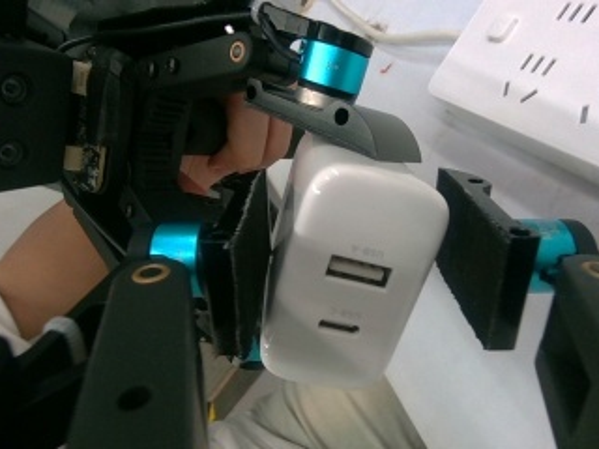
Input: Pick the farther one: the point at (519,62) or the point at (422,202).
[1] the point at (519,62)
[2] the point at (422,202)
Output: [1]
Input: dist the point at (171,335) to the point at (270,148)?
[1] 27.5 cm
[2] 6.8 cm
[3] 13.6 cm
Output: [3]
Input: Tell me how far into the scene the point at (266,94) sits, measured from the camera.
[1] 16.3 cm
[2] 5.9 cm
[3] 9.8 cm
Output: [3]
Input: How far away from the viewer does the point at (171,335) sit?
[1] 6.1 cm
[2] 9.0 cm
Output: [1]
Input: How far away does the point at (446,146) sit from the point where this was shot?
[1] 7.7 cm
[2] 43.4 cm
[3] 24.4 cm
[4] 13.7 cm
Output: [3]
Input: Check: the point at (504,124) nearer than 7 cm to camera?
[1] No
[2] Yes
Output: [1]
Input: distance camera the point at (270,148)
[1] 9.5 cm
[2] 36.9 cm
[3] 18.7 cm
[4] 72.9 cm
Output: [3]
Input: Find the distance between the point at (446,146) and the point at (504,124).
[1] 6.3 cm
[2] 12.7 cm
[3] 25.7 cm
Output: [1]
